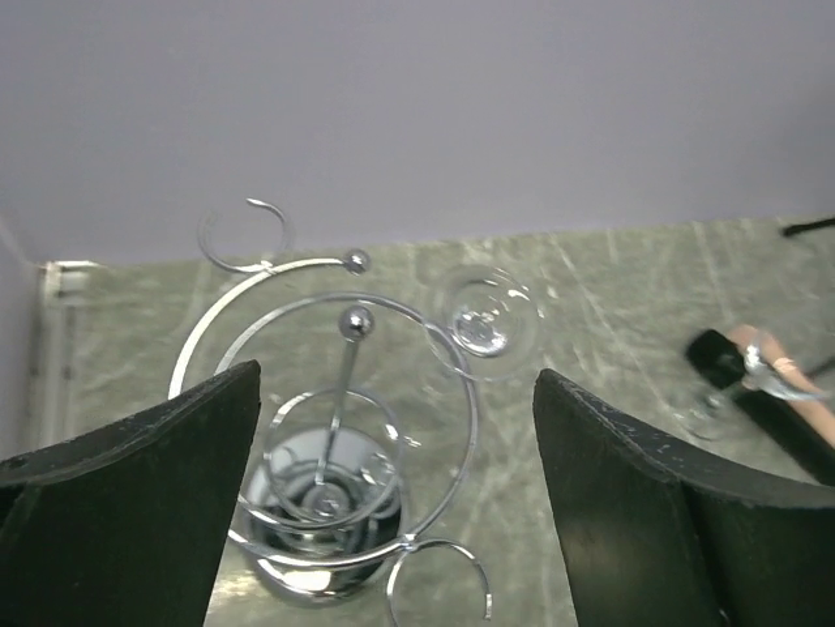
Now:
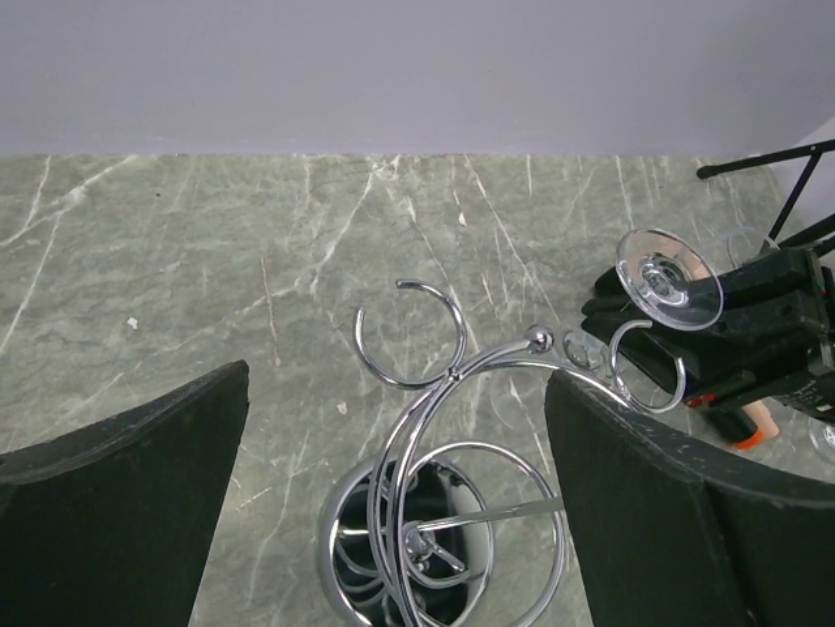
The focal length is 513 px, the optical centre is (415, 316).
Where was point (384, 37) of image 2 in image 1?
[480, 144]
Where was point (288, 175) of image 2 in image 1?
[396, 262]
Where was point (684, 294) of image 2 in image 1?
moved
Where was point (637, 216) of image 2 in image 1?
[723, 279]
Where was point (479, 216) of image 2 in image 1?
[567, 288]
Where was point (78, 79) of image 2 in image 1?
[235, 199]
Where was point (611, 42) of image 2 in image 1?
[685, 127]
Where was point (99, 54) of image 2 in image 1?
[253, 179]
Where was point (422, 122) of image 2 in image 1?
[511, 208]
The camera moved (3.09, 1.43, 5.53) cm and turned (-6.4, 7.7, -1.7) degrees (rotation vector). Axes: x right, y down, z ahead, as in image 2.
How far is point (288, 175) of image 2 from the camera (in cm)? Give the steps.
Same point in image 1: (396, 262)
Lens distortion: small
With the camera's turn undone = (396, 262) rotated by (6.4, -7.7, 1.7) degrees = (328, 200)
Disparity in x = 328 - 288 = 40 px
Pixels from centre = 328 - 415 = -87 px
Depth = (focal length * move right - pixels from centre * move ahead) / disparity = (513 * 3.09 - (-87) * 5.53) / 40 = (1585.17 - (-481.11)) / 40 = 2066.28 / 40 = 51.7 cm
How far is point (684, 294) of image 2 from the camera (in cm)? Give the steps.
Same point in image 1: it moved, so can't triangulate
Depth: about 29.9 cm
